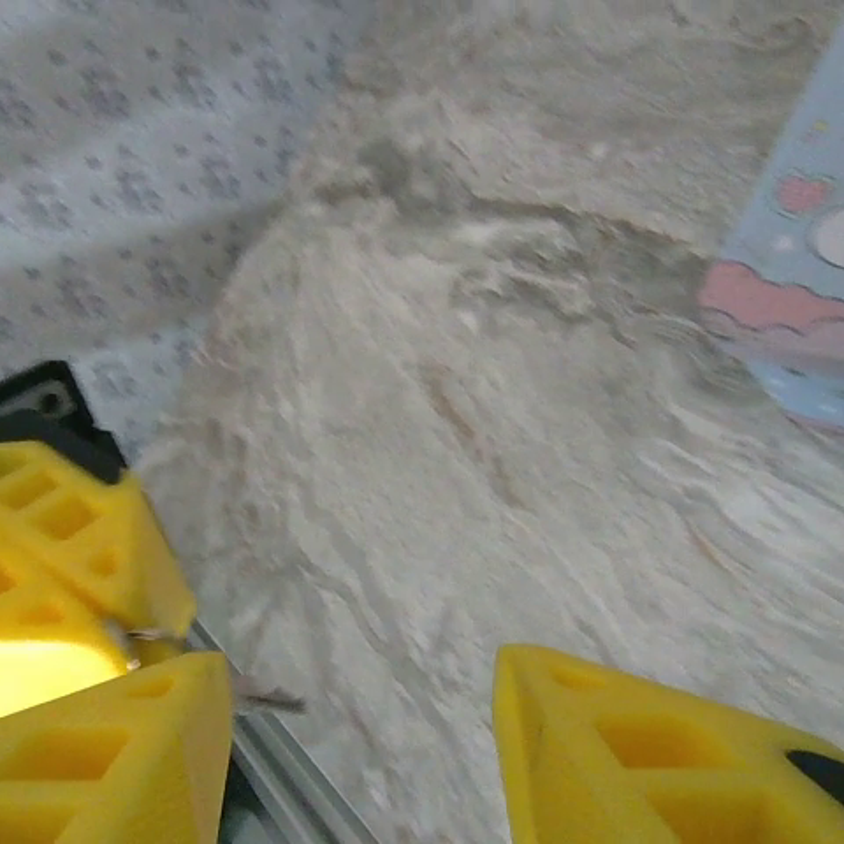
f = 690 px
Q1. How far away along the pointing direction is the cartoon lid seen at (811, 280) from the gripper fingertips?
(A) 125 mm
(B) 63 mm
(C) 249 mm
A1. (A) 125 mm

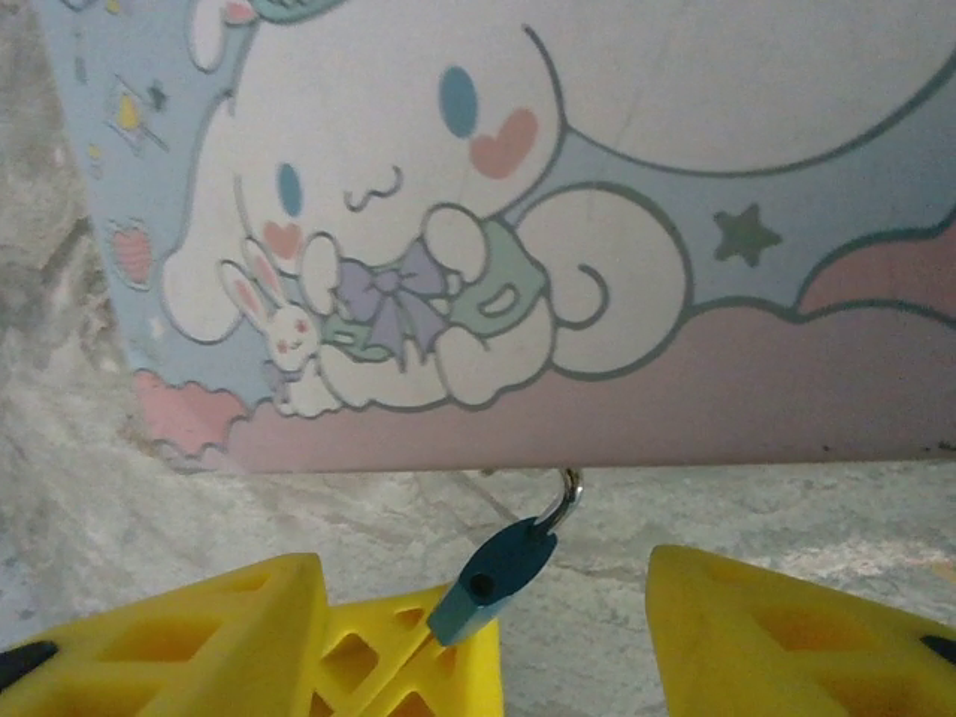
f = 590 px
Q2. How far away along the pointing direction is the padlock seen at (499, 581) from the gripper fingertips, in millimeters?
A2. 14 mm.

